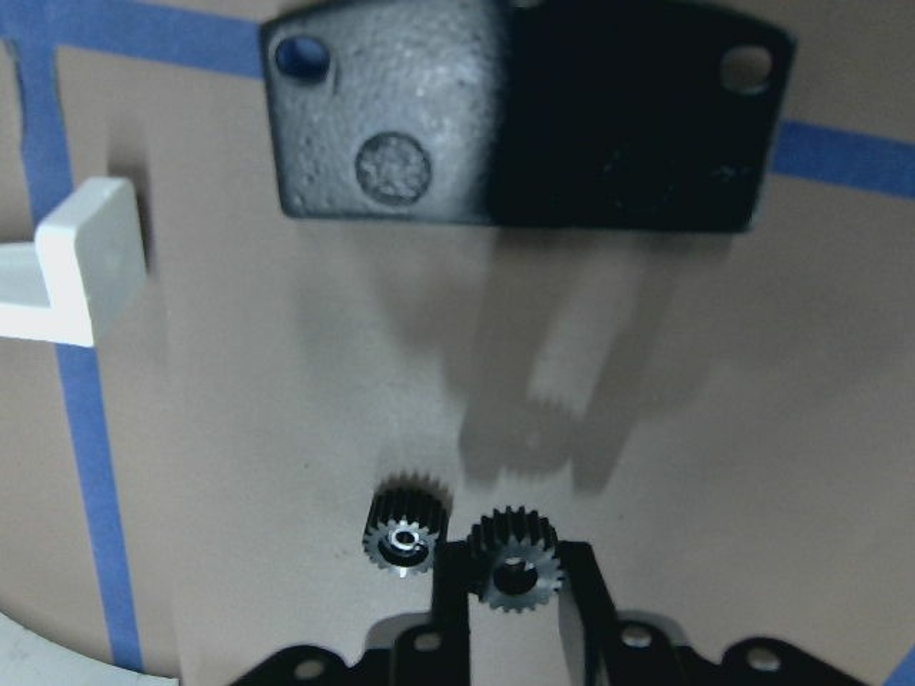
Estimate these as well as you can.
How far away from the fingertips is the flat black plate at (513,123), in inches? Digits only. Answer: 4.2
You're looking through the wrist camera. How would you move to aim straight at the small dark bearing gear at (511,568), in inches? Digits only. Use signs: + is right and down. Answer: [0.0, -0.3]
